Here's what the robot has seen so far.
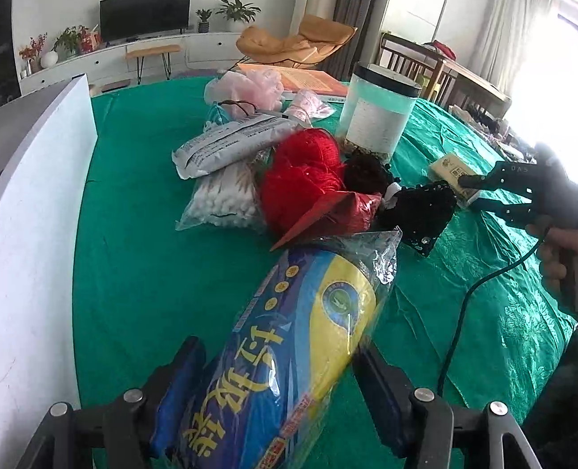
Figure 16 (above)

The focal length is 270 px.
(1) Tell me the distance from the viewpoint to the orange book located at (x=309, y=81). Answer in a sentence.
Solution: The orange book located at (x=309, y=81) is at a depth of 46.1 cm.
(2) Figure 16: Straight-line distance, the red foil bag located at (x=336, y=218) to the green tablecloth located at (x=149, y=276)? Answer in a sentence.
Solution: The direct distance between the red foil bag located at (x=336, y=218) and the green tablecloth located at (x=149, y=276) works out to 12.7 cm.
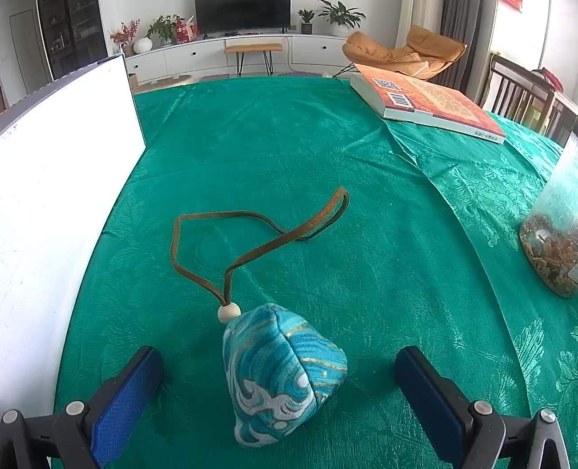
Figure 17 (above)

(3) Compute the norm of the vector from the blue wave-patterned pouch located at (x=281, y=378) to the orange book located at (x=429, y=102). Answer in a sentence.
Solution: The straight-line distance between the blue wave-patterned pouch located at (x=281, y=378) and the orange book located at (x=429, y=102) is 34.3 cm.
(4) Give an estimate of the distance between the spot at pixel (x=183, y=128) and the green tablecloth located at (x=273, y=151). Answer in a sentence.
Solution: The distance from the spot at pixel (x=183, y=128) to the green tablecloth located at (x=273, y=151) is 10.6 cm.
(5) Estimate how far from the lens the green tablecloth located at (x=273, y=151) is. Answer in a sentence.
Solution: From the look of it, the green tablecloth located at (x=273, y=151) is 20.8 cm from the camera.
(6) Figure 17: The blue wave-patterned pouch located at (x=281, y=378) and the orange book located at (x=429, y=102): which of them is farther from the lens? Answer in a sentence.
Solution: Between the blue wave-patterned pouch located at (x=281, y=378) and the orange book located at (x=429, y=102), the one lying at greater depth is the orange book.
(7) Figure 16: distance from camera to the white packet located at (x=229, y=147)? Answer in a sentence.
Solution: The depth of the white packet located at (x=229, y=147) is 21.5 cm.
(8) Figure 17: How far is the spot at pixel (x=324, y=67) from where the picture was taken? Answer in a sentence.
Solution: The spot at pixel (x=324, y=67) sits 215.4 cm from the camera.
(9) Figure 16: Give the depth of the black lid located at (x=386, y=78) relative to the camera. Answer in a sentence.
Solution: The black lid located at (x=386, y=78) lies at roughly 24.4 cm from the camera.
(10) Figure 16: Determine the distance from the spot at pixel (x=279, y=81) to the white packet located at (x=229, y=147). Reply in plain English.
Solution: Straight-line distance, the spot at pixel (x=279, y=81) to the white packet located at (x=229, y=147): 14.9 cm.
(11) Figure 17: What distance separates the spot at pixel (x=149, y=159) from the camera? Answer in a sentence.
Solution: Seen from the camera, the spot at pixel (x=149, y=159) lies at a depth of 20.5 cm.
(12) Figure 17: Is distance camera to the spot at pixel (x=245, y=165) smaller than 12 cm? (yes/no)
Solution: no
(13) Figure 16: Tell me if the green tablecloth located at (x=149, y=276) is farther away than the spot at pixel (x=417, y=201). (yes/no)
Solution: no
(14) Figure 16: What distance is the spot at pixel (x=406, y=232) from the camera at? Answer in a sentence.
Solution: The range from the camera to the spot at pixel (x=406, y=232) is 21.4 cm.
